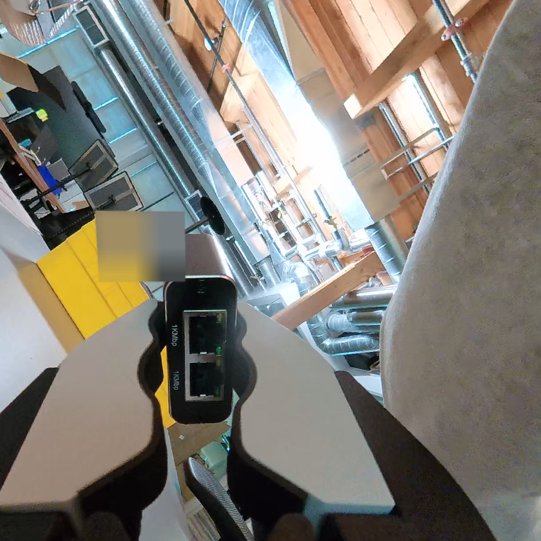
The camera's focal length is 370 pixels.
From where this photo was taken, how far away is point <375, 109>? I need it in m. Round it. Just the number.
3.67
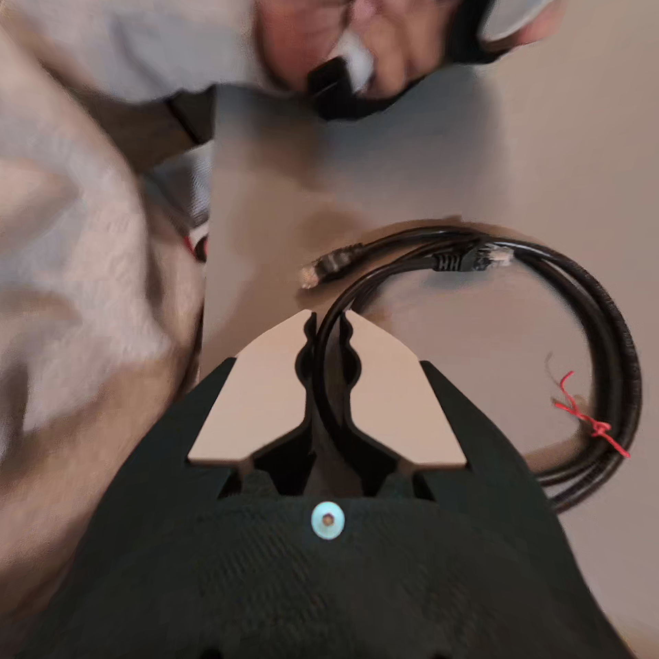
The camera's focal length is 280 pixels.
From where this photo was taken, how far away is point <628, 59>? I need it in m. Round it. Just the number.
0.17
